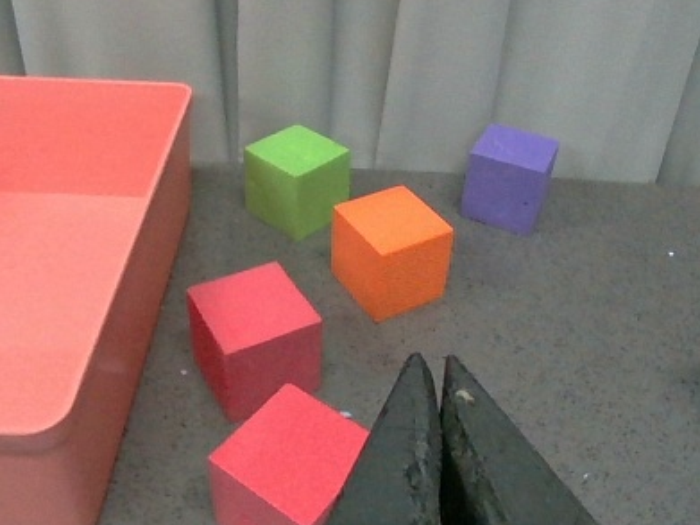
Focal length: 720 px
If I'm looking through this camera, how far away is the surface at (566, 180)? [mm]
671 mm.
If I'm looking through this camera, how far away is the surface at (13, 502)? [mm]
319 mm.
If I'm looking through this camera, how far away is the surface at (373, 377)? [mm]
453 mm.
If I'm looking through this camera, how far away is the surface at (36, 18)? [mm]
586 mm.
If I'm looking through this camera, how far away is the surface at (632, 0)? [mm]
563 mm.
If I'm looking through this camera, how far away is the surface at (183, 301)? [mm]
502 mm.
